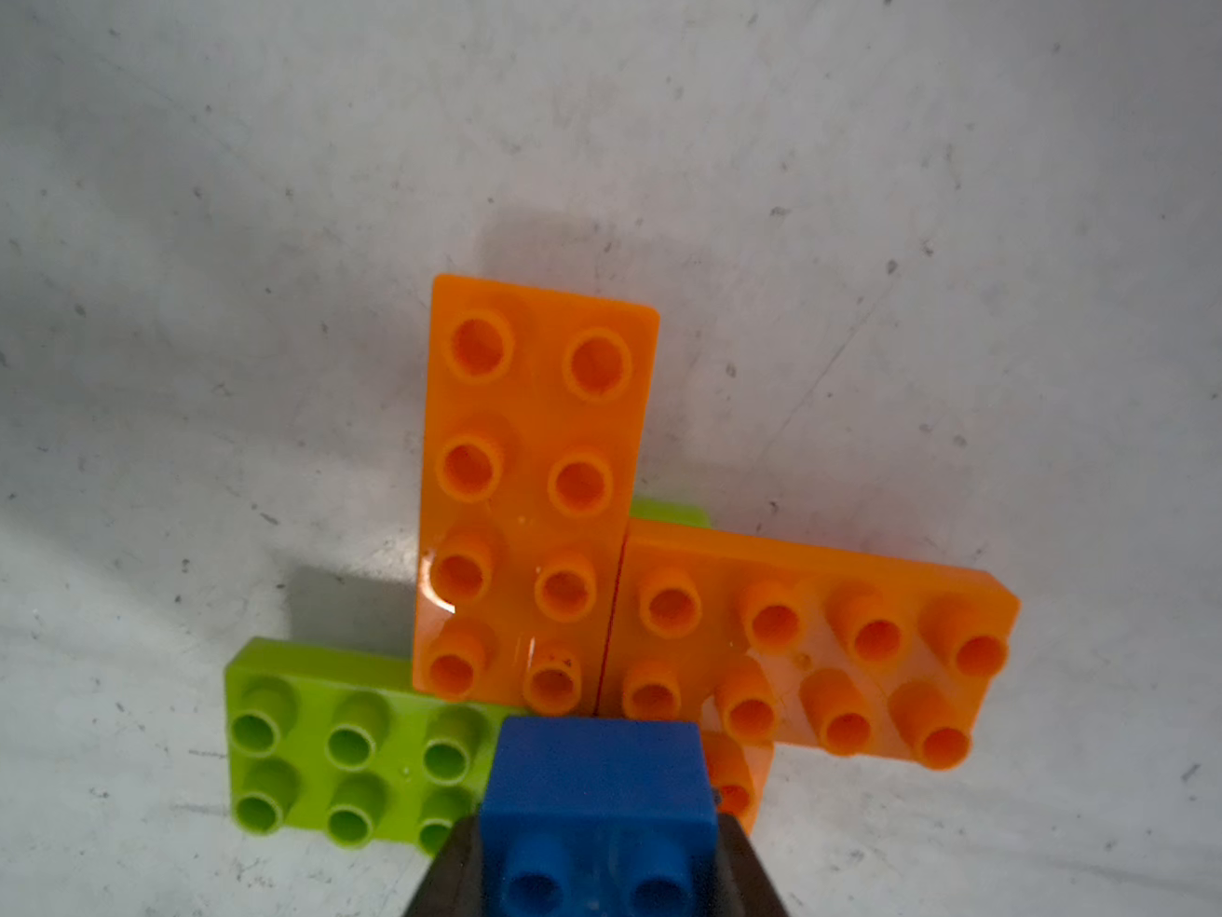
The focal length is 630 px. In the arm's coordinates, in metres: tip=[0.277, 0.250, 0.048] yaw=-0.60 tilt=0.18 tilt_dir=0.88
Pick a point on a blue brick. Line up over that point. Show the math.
Blue brick: pixel (597, 778)
Where the gripper would land: (609, 854)
Offset right in the image ~ -0.003 m
Offset up in the image ~ 0.016 m
Image right, in the arm's axes = (cos(yaw), sin(yaw)) = (cos(-0.60), sin(-0.60)) = (0.825, -0.565)
Image up, in the arm's axes = (-sin(yaw), cos(yaw)) = (0.565, 0.825)
Move = offset right * image right + offset up * image up = -0.003 * (0.825, -0.565) + 0.016 * (0.565, 0.825) = (0.007, 0.015) m
Goal = tip + move = (0.277, 0.250) + (0.007, 0.015) = (0.284, 0.265) m
Length of the move = sqrt(0.007**2 + 0.015**2) = 0.017 m
Lined up to begin with (within 0.02 m)? 0.017 < 0.02, so yes
